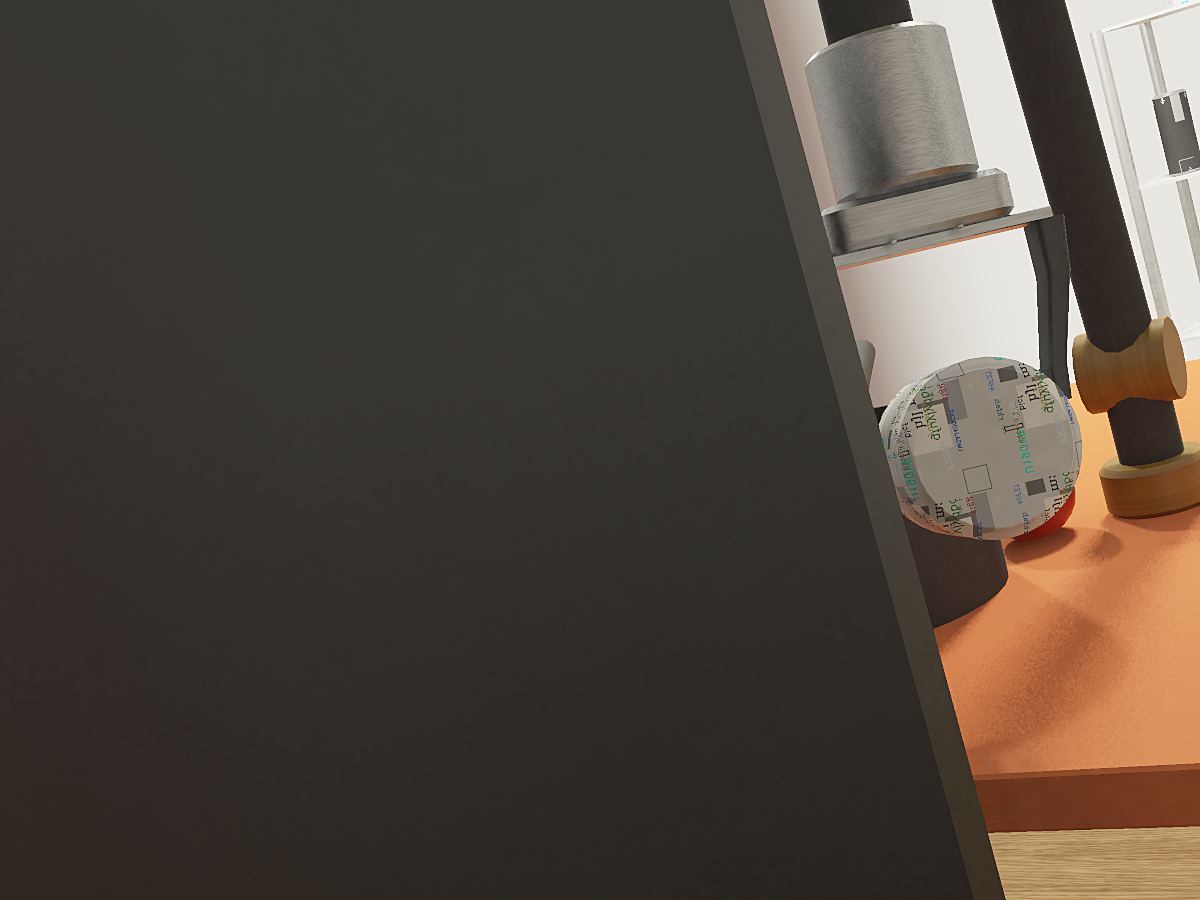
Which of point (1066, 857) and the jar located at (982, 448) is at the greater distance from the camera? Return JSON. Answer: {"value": "point (1066, 857)"}
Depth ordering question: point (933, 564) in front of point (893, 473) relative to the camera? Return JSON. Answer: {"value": false}
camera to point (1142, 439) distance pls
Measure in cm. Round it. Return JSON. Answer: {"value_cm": 107}
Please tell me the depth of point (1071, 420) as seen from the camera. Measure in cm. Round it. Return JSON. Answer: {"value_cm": 75}
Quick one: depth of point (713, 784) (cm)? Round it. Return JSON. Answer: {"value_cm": 45}
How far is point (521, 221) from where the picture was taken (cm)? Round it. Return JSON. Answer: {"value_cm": 43}
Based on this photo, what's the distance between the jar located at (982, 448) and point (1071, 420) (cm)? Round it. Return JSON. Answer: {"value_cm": 4}
